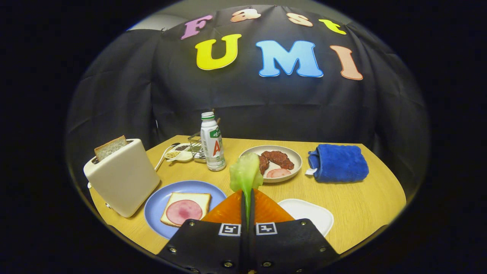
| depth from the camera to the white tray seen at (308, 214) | 19.5cm |
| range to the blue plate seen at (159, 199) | 21.9cm |
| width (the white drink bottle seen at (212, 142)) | 6.5cm |
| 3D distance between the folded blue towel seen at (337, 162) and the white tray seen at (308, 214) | 19.6cm |
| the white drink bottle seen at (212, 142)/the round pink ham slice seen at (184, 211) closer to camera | the round pink ham slice |
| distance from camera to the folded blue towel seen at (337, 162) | 28.9cm |
